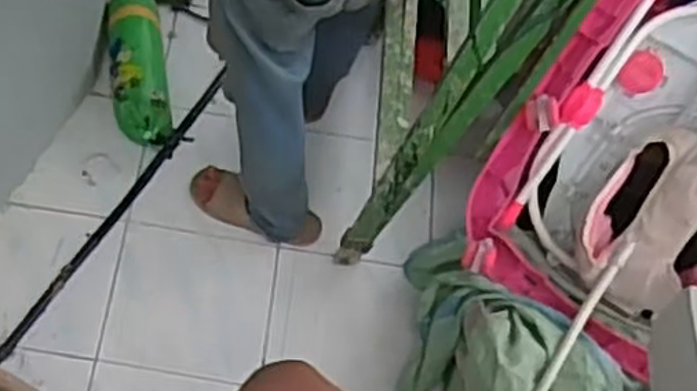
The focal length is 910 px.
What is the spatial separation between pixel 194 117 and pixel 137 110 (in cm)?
18.2

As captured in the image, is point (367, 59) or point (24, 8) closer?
point (24, 8)

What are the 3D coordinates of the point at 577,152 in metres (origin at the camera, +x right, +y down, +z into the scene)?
(0.367, -0.068, 1.557)

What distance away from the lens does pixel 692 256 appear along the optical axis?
150.7cm

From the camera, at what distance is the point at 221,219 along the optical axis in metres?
1.729

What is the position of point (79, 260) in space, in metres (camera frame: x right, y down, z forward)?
(-0.508, 0.122, 1.663)

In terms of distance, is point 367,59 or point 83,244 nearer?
point 83,244

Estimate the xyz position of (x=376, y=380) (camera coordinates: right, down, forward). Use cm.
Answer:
(5.0, 33.4, 164.0)

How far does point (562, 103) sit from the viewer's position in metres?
1.539

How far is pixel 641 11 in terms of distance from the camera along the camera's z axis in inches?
58.44

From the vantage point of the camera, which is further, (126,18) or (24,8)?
(126,18)

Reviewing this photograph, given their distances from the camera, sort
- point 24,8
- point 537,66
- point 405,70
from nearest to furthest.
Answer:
point 537,66
point 24,8
point 405,70

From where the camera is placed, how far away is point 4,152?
166.1 centimetres

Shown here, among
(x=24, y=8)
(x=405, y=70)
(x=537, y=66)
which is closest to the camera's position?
(x=537, y=66)

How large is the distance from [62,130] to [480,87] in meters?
0.865

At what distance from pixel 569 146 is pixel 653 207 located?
16.0cm

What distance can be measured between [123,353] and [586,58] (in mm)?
911

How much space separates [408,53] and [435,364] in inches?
25.12

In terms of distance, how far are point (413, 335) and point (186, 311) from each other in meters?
0.418

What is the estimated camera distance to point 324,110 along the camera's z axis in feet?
6.674

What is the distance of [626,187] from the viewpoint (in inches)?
60.27

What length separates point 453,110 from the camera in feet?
4.822

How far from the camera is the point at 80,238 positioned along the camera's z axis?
169.4cm
